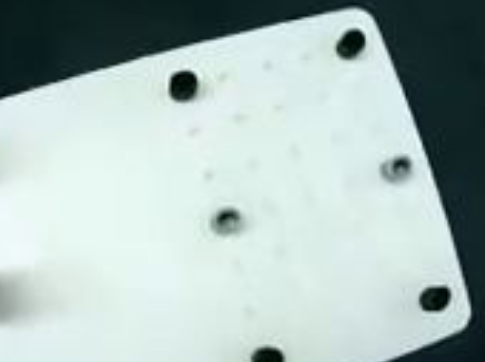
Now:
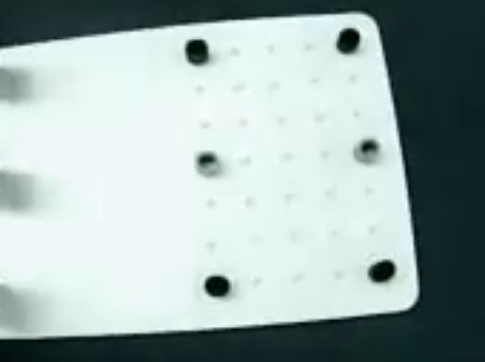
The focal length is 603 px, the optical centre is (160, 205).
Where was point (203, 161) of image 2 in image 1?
[221, 218]
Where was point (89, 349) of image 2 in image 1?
out of view
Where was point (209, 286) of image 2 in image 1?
[258, 361]
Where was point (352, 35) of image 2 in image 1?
[355, 37]
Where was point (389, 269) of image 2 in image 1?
[443, 295]
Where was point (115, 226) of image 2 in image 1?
[134, 315]
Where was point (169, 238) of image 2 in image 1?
[200, 313]
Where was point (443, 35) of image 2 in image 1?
[438, 20]
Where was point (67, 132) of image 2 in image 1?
[50, 213]
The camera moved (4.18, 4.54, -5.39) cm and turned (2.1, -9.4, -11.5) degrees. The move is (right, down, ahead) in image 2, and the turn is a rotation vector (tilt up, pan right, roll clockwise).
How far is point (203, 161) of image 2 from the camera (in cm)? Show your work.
Match in image 1: (221, 218)
Lens distortion: small
With the camera's turn undone = (221, 218) rotated by (-2.1, 9.4, 11.5) degrees = (317, 263)
Disparity in x = 317 - 203 = 114 px
Pixels from centre = 317 - 160 = 157 px
Depth = (focal length * move right - pixels from centre * move ahead) / disparity = (603 * 4.18 - 157 * (-5.39)) / 114 = (2520.54 - (-846.23)) / 114 = 3366.77 / 114 = 29.5 cm
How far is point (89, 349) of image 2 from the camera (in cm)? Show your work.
Match in image 1: out of view, so can't triangulate
Estimated depth ≈ 29.8 cm
